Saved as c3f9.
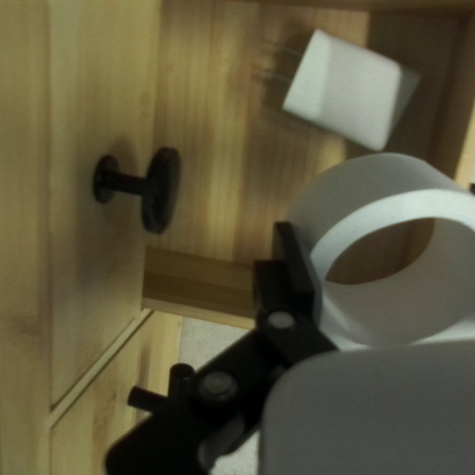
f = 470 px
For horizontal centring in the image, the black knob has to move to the right.
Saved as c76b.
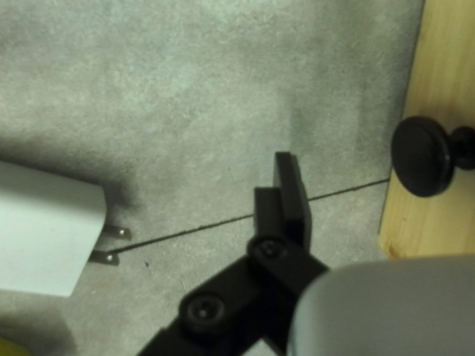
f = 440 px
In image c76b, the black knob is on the right.
